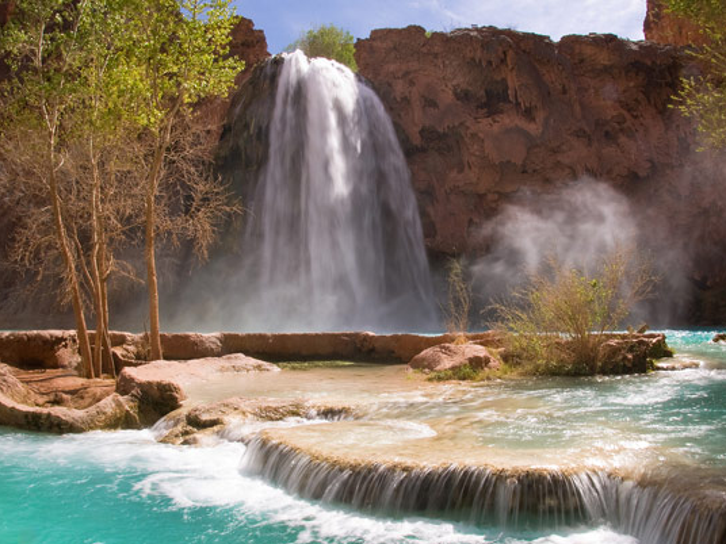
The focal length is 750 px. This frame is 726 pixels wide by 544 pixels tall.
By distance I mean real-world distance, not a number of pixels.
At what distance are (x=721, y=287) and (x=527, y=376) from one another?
72.3ft

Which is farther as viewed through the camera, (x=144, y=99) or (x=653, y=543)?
(x=144, y=99)

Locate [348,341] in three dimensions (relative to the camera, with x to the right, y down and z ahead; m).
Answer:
(-0.29, 1.35, 14.58)

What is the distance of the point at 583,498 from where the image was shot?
5252 mm

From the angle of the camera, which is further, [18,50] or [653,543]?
[18,50]

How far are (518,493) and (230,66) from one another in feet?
29.5

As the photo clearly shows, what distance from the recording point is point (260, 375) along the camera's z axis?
12.0 m

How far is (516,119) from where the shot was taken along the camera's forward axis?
99.3 ft

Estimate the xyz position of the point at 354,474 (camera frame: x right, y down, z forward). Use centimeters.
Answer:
(-7, 154, 574)

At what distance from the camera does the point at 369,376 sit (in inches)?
457

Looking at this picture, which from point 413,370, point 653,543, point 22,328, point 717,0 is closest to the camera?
point 653,543

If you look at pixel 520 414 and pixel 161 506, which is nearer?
pixel 161 506

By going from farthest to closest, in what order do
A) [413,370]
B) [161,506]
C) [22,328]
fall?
[22,328] → [413,370] → [161,506]

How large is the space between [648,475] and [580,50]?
29.1 m

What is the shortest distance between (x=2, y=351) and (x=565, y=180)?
2318cm

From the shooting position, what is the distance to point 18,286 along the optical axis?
30779 mm

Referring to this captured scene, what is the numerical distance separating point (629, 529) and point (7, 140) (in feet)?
36.1

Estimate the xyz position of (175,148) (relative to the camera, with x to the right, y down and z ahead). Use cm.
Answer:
(-376, -248, 1485)

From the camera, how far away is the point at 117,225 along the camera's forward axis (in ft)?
39.5

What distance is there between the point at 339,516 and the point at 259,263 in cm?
2139

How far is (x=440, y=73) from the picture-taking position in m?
30.0

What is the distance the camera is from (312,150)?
26.5 m

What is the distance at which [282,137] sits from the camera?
87.4 ft
